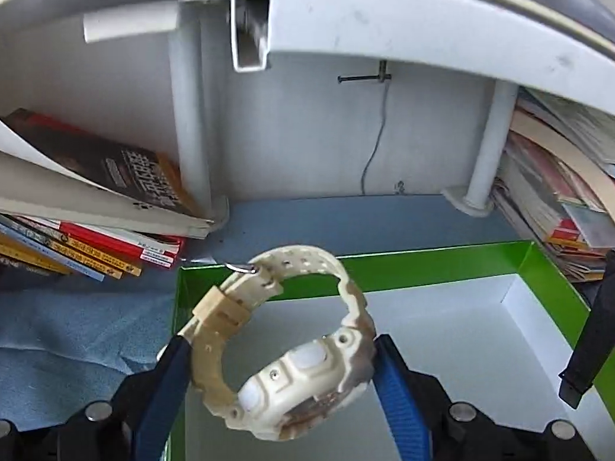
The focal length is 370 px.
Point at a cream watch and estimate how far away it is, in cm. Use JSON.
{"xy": [320, 375], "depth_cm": 8.8}
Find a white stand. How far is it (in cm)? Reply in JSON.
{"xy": [474, 204], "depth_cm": 42.0}
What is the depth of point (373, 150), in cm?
43.5
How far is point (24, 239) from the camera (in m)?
0.258
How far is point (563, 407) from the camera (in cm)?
19.4
